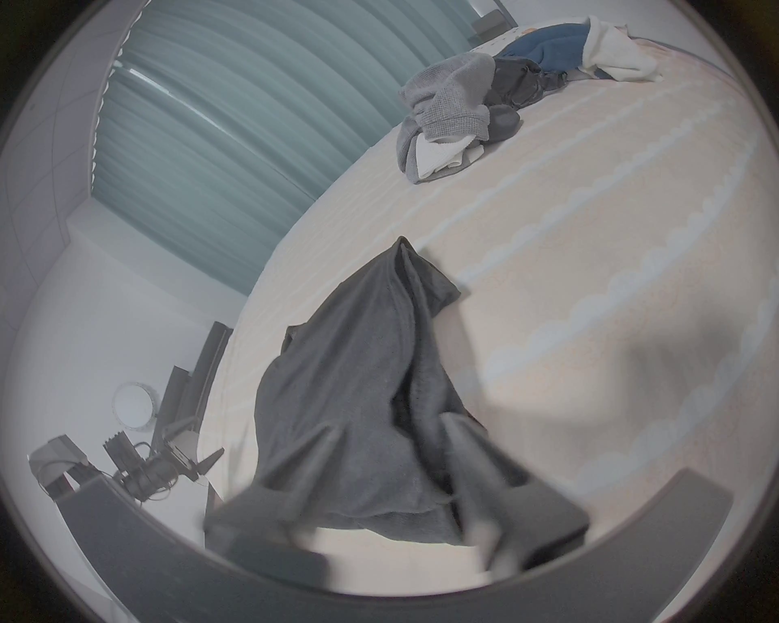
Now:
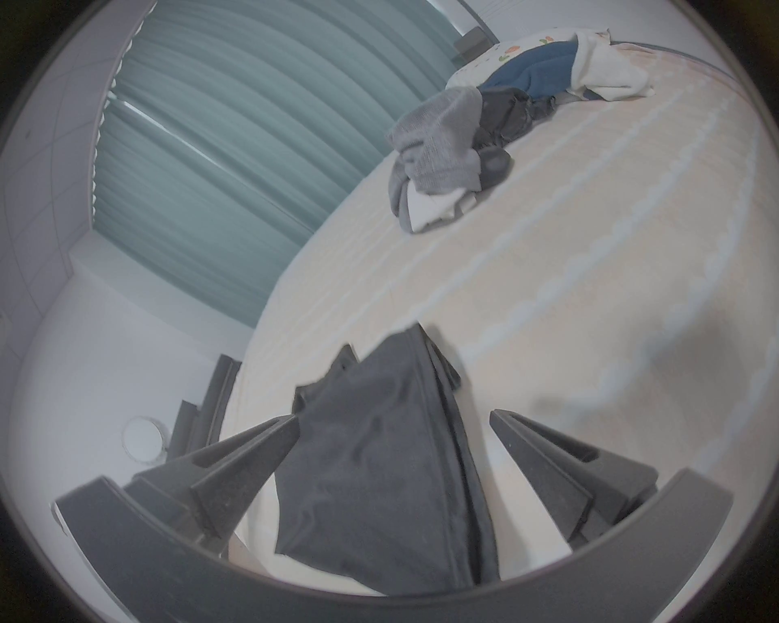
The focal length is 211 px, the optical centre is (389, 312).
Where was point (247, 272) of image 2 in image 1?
[245, 239]
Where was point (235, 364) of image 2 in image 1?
[228, 331]
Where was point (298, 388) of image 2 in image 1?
[289, 328]
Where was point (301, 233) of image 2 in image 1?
[304, 200]
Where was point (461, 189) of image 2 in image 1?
[470, 136]
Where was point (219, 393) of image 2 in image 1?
[212, 360]
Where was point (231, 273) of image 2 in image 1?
[229, 240]
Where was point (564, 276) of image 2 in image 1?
[567, 204]
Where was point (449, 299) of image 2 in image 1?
[452, 230]
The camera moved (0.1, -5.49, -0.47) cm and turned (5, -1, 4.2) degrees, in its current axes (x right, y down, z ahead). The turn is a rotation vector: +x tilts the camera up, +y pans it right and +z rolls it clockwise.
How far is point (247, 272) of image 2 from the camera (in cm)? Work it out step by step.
Same point in image 1: (245, 239)
Lens distortion: too large to triangulate
Estimated depth ≈ 173.8 cm
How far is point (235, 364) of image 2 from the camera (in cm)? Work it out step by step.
Same point in image 1: (228, 331)
Lens distortion: too large to triangulate
Estimated depth ≈ 202.8 cm
